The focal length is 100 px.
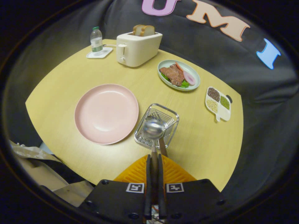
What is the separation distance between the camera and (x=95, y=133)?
26.6 centimetres

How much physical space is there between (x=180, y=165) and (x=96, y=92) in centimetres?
39.1

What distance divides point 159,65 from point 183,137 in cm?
35.2

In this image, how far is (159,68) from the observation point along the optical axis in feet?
1.341

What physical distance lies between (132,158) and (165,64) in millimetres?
459

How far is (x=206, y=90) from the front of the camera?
0.420 m

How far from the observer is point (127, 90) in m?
0.320

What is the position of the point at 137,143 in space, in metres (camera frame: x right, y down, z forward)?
(-0.032, 0.095, 0.263)

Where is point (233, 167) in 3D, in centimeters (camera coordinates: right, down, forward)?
(37.9, 29.0, 26.8)

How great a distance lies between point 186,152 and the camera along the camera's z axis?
11.37 inches

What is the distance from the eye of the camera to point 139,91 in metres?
0.362

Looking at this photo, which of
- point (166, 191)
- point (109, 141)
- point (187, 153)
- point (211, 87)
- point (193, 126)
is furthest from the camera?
point (211, 87)

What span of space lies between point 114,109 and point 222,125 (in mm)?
426

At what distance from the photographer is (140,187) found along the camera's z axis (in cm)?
5.9

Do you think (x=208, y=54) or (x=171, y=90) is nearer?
(x=171, y=90)

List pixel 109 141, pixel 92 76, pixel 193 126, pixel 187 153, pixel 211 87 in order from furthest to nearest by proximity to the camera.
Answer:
pixel 211 87 → pixel 92 76 → pixel 193 126 → pixel 187 153 → pixel 109 141

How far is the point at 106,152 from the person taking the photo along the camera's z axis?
10.02 inches

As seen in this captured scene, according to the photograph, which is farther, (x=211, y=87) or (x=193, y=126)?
(x=211, y=87)

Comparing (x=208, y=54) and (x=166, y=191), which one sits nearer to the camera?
(x=166, y=191)

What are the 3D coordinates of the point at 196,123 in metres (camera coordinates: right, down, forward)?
(0.167, 0.046, 0.338)

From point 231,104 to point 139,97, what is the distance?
0.470 m

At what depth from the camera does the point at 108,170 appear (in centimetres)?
23.0

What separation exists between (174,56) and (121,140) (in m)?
0.581
